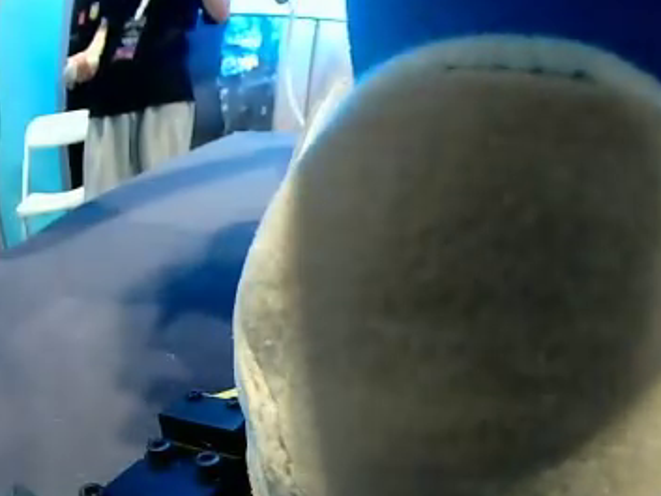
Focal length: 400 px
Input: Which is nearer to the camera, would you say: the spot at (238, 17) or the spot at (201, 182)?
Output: The spot at (201, 182) is nearer the lens.
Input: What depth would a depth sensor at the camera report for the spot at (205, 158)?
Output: About 595 mm from the camera.
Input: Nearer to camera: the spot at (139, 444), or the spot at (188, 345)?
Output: Closer: the spot at (139, 444)
